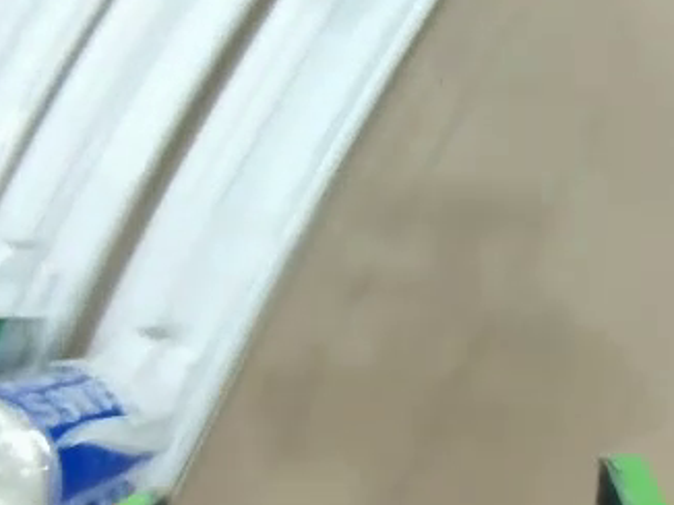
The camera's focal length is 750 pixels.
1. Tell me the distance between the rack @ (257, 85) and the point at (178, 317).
4.5 in
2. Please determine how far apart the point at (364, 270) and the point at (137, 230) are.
4.4 in
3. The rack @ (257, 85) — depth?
13.8 in
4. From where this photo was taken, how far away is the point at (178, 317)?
13.7 in
